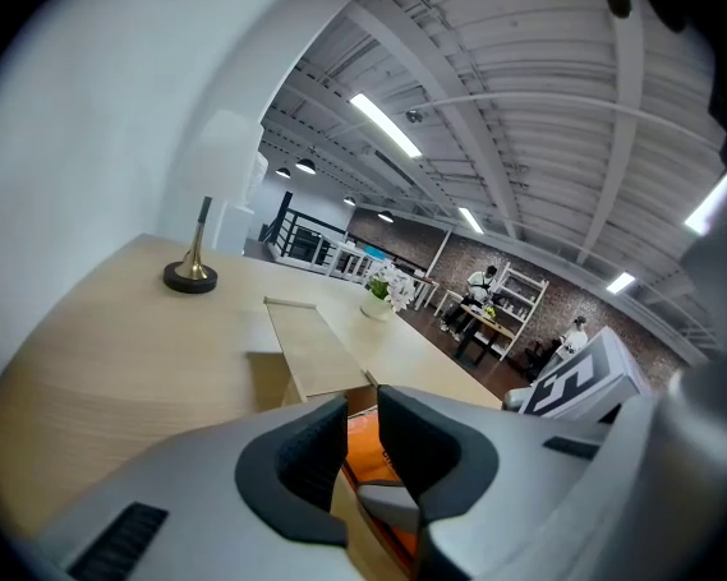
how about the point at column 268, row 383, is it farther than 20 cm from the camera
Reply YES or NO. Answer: YES
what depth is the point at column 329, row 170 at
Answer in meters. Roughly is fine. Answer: About 4.54 m
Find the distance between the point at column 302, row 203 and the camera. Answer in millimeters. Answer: About 4759 mm
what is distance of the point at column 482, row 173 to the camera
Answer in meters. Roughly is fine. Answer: About 2.30 m
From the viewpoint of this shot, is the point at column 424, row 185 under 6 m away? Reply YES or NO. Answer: YES
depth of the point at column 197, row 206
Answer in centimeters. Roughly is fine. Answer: About 67 cm
